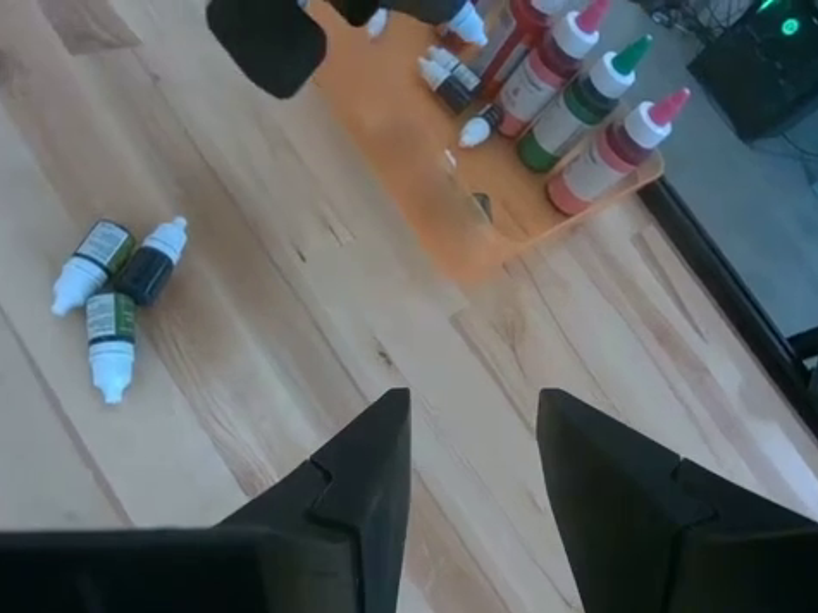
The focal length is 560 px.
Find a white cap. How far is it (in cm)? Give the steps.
Position in the image: (112, 353)
Endpoints: (111, 341), (111, 403)
Size in pixels = 403 - 341 = 62 px
Actual size ≈ 2.7 cm
Distance from the camera = focal length * actual size / size in pixels = 560 * 2.7 / 62 = 24.4 cm
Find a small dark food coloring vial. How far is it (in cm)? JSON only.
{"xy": [142, 278], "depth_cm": 25.9}
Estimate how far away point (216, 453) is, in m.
0.260
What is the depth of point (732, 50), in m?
2.369
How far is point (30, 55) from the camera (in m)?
0.295
